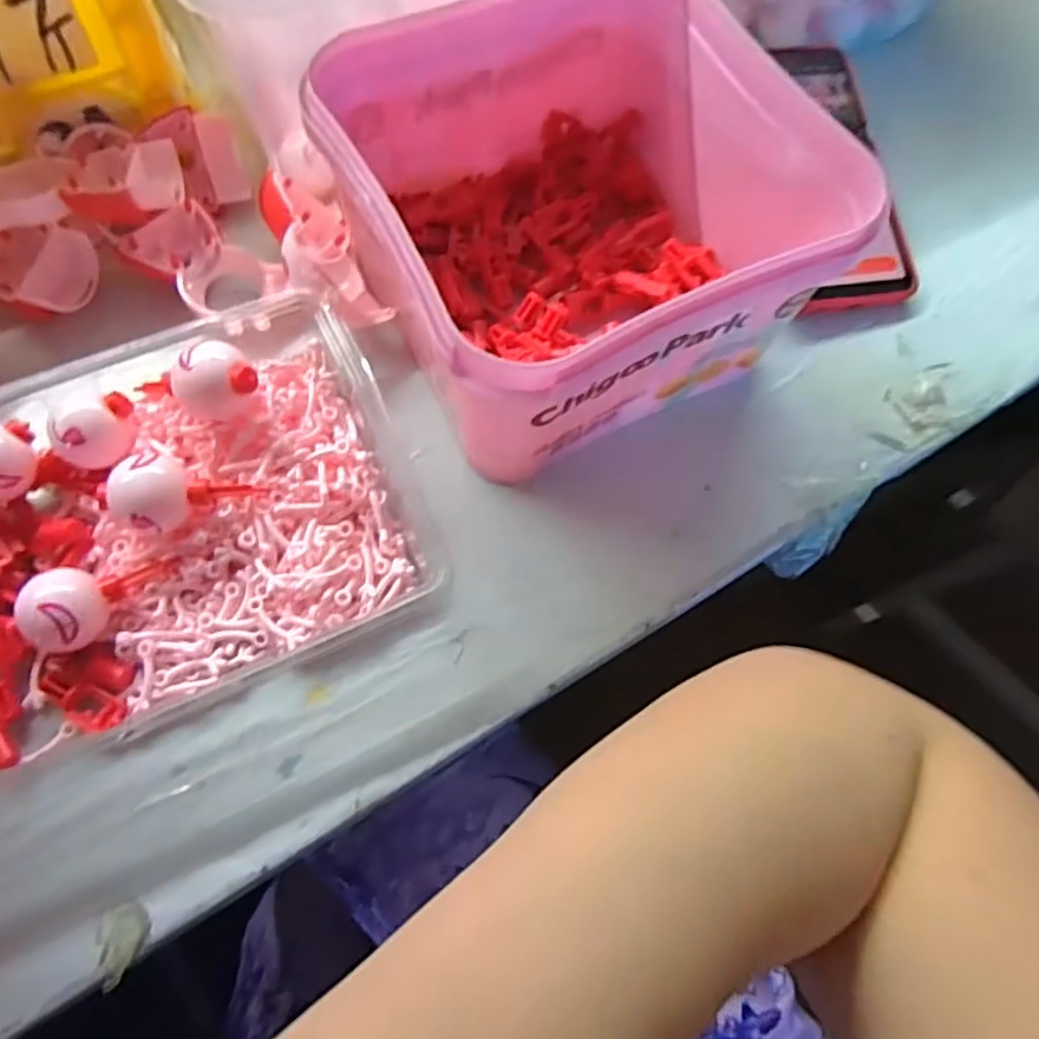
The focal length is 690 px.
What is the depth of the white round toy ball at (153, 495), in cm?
30.1
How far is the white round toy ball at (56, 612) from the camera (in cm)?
29.1
